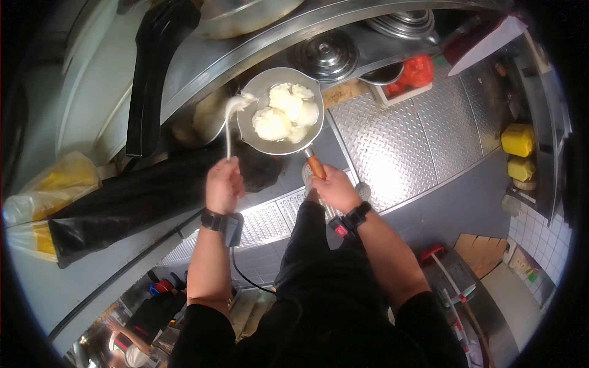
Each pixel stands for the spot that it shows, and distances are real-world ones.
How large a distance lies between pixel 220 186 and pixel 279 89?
27.8 centimetres

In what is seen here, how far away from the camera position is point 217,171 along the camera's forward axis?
0.36 metres

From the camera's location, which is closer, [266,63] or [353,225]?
[353,225]

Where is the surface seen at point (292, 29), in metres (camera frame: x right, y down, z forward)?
(0.005, -0.205, 0.197)

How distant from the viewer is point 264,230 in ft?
4.73

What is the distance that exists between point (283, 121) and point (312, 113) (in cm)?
7.6

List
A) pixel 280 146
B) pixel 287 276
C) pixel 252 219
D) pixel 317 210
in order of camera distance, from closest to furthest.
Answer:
pixel 280 146 → pixel 287 276 → pixel 317 210 → pixel 252 219

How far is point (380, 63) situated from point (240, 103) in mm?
545

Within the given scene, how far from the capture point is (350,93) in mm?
923

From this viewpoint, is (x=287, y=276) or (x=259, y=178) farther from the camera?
(x=259, y=178)

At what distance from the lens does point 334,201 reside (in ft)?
1.29

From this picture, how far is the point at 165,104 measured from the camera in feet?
0.82

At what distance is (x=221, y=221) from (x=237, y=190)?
0.250ft

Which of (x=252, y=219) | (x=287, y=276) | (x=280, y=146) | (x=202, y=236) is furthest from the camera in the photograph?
(x=252, y=219)

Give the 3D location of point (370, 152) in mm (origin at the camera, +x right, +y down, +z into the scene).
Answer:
(526, -183, 1136)

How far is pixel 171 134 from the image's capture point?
506 millimetres

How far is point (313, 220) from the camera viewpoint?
2.547 ft

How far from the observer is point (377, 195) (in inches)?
47.17

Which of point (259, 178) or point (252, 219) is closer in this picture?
point (259, 178)

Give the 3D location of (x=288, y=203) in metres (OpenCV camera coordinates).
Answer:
(-0.007, 0.164, 1.347)

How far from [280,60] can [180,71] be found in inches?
18.20

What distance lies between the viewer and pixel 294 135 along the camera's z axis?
18.52 inches

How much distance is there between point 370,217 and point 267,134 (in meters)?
0.31
